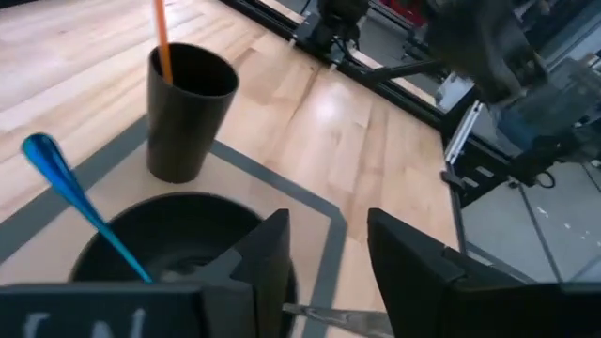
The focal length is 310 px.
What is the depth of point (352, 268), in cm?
36.5
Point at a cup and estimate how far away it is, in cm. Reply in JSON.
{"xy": [189, 103], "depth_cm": 24.6}
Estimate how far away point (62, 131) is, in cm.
31.3
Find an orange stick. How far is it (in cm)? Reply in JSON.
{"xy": [167, 61], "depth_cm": 26.7}
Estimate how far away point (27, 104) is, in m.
0.315
